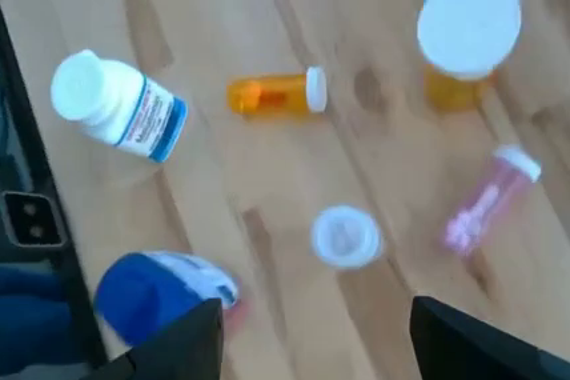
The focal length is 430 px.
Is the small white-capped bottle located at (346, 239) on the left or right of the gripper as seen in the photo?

That's right.

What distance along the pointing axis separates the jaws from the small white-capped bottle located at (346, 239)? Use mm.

Roughly 108 millimeters ahead of the tips.

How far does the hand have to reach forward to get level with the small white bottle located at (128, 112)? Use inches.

6.8 inches.

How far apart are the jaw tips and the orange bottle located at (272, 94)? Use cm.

21.1 centimeters in a straight line.

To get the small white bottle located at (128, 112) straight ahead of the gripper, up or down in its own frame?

To aim directly at the small white bottle located at (128, 112), the end effector must shift, in its own frame, up.

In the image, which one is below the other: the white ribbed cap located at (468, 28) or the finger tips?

In the image, the finger tips are below the white ribbed cap located at (468, 28).

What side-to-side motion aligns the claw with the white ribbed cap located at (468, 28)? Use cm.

Something like 7.5 centimeters right.

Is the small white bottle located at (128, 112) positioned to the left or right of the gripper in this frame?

For the small white bottle located at (128, 112), it's left.

